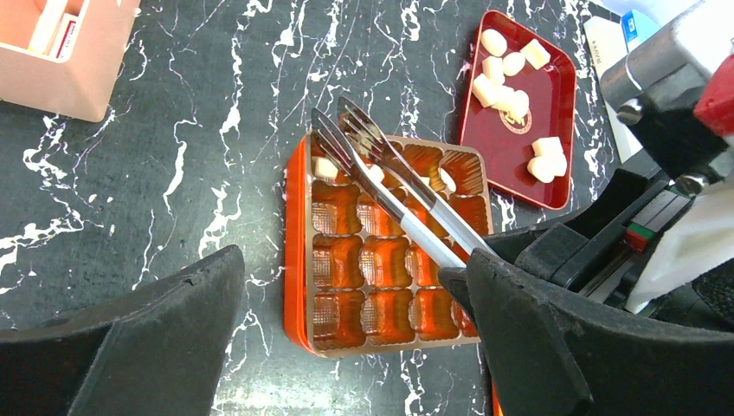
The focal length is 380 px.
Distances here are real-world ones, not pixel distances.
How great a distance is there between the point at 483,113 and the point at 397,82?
119 millimetres

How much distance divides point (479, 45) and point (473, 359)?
0.38 m

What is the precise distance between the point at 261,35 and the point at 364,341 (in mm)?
303

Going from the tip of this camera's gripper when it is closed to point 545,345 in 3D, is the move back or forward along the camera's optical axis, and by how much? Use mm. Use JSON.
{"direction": "back", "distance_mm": 63}

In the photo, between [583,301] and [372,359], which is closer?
[583,301]

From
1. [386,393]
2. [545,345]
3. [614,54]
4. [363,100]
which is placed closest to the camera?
[545,345]

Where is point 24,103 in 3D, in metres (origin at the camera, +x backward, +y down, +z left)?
(-0.279, -0.081, 0.253)

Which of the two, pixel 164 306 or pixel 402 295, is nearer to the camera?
pixel 164 306

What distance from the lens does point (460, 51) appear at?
0.47 m

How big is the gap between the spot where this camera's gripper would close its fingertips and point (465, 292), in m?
0.09

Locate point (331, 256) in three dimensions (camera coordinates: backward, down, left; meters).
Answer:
(-0.336, 0.040, 0.025)

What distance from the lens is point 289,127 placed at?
1.186 feet

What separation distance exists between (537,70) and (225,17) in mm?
410

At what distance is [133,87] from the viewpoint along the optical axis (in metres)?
0.32

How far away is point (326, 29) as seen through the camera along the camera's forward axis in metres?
0.40

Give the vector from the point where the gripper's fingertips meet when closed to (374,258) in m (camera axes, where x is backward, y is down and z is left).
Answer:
(-0.201, 0.026, -0.016)

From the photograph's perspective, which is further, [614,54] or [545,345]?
[614,54]

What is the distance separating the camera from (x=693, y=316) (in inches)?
4.68

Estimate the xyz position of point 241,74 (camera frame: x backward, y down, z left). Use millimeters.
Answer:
(-353, -129, 113)

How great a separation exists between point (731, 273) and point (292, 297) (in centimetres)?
25.5

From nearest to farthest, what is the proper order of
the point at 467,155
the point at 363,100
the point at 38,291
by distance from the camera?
the point at 38,291, the point at 467,155, the point at 363,100

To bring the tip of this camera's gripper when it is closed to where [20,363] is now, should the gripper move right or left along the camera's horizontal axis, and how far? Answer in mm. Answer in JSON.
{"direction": "left", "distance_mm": 45}

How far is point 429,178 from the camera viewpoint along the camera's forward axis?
36.7cm

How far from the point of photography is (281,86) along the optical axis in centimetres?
36.7

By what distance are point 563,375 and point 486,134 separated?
16.27 inches

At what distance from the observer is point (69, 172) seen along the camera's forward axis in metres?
0.28

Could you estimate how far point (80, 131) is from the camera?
0.962 ft
